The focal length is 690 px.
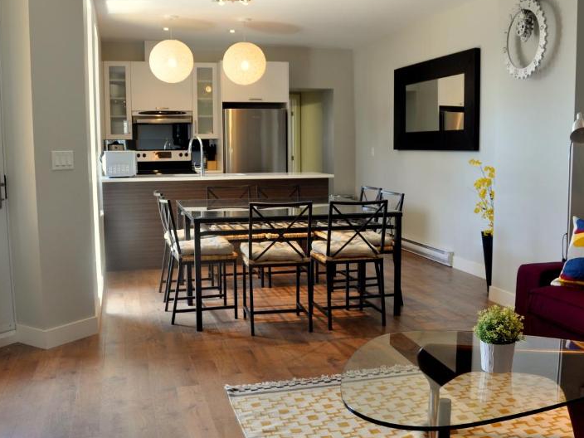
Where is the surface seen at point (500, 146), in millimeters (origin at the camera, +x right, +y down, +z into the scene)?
(1577, -549, 5149)

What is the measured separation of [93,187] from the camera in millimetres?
5062

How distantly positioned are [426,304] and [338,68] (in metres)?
5.10

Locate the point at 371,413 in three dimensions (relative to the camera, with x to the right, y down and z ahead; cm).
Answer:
(24, 59, 206)

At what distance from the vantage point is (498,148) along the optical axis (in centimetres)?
519

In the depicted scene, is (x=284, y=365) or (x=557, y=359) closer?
(x=557, y=359)

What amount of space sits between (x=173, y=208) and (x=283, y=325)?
2.43 meters

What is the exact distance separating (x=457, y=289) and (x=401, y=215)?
1284 mm

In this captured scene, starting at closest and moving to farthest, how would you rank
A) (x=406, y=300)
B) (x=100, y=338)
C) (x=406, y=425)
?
(x=406, y=425)
(x=100, y=338)
(x=406, y=300)

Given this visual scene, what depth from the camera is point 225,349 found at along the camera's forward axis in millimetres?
4147

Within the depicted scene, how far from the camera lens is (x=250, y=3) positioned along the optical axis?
21.5 ft

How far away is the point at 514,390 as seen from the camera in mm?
2264

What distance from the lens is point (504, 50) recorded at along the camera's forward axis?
16.3 ft

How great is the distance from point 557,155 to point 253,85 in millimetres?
5119

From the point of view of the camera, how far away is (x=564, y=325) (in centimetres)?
342

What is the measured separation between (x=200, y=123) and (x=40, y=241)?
4.99 m

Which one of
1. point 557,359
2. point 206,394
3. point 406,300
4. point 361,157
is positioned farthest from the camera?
point 361,157

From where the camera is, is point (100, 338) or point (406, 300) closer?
point (100, 338)

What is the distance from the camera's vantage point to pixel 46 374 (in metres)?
3.74

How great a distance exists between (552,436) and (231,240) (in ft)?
11.1

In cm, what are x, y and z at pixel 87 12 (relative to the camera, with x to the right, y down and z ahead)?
(-150, -152, 519)

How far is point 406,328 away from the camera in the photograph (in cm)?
454

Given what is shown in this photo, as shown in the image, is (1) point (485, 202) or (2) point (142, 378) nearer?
(2) point (142, 378)
